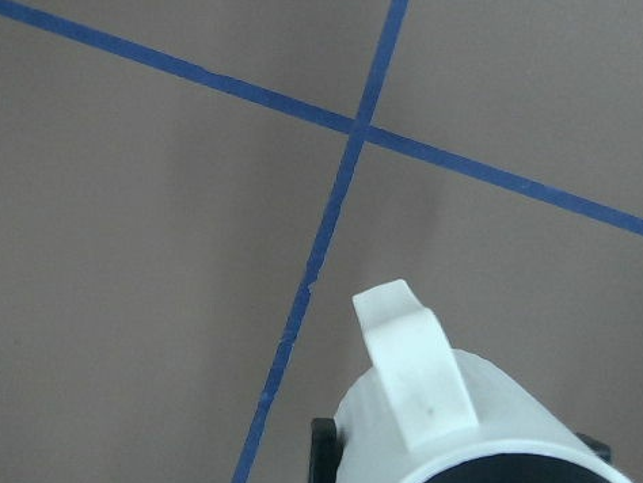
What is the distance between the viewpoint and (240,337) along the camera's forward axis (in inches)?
16.18

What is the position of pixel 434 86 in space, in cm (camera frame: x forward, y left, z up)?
(38.4, -6.8, 9.3)

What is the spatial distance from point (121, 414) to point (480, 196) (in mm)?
276

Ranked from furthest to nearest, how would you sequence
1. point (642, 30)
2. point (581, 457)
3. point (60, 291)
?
point (60, 291) > point (642, 30) > point (581, 457)

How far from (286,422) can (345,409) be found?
231mm

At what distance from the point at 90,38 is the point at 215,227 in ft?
0.437

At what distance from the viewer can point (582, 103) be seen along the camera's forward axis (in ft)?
1.255

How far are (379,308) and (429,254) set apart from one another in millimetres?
228

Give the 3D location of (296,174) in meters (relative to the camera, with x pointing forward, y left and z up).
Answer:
(0.395, 0.015, 0.042)

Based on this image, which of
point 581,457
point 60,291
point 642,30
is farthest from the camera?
point 60,291

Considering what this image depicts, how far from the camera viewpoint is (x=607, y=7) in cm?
37.4

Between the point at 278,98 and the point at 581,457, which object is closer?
the point at 581,457

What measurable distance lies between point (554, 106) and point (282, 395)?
0.251 m

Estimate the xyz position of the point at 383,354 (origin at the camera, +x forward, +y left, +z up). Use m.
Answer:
(0.161, -0.016, -0.029)

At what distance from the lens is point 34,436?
0.426 m

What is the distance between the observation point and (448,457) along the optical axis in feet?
0.478

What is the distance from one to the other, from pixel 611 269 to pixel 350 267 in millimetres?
166

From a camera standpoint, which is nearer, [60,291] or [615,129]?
[615,129]

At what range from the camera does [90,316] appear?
0.412 meters

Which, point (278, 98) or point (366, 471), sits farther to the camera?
point (278, 98)

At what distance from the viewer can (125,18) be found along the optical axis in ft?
1.263

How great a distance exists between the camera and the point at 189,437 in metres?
0.423

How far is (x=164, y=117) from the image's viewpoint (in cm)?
39.3
